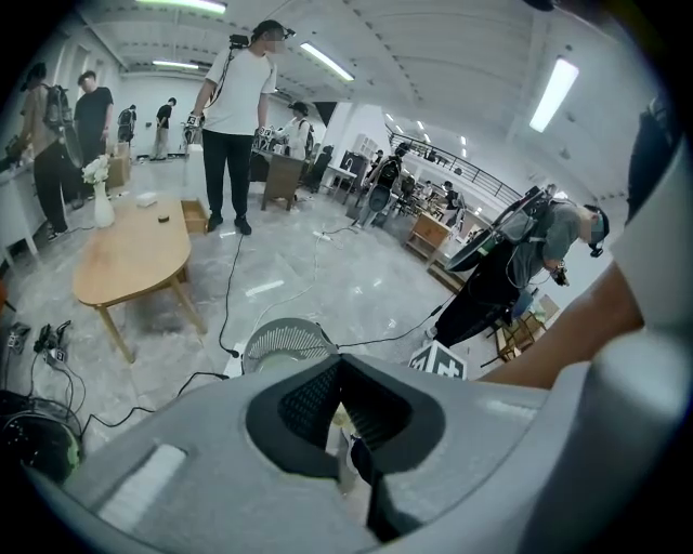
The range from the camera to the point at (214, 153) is 3.0 ft.
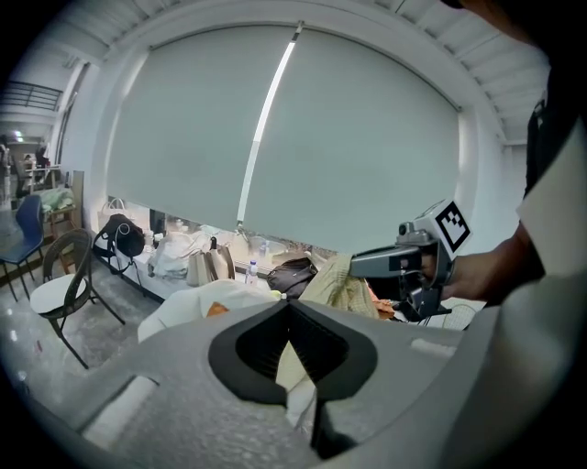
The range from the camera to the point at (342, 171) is 2.6 ft.
